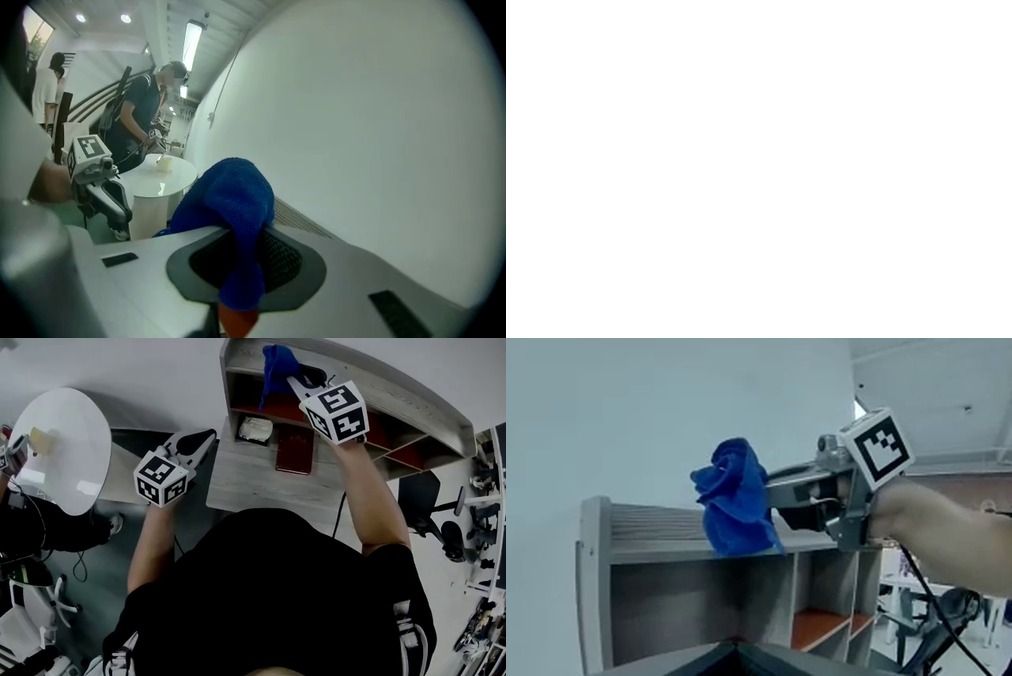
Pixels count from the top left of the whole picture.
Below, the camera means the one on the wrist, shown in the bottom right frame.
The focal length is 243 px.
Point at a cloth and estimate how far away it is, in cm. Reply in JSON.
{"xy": [737, 499], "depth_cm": 25.1}
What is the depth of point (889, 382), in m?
2.121
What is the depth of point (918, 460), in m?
3.937
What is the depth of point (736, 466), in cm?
25.1
